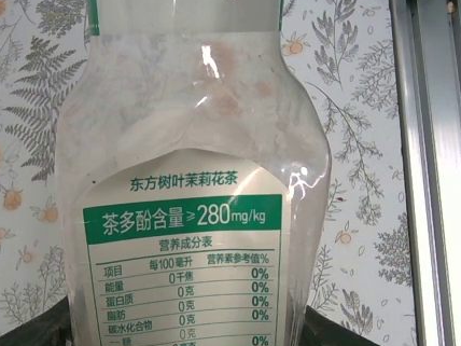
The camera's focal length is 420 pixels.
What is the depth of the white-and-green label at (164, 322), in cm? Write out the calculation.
Real span ≈ 4.3 cm
Edges: (88, 322), (284, 322)
Span in the image = 284 - 88 = 196 px
Depth = focal length · real span / span in the image = 420 · 4.3 / 196 = 9.2 cm
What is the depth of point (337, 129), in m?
0.337
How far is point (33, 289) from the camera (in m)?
0.360
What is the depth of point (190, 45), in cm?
7.8
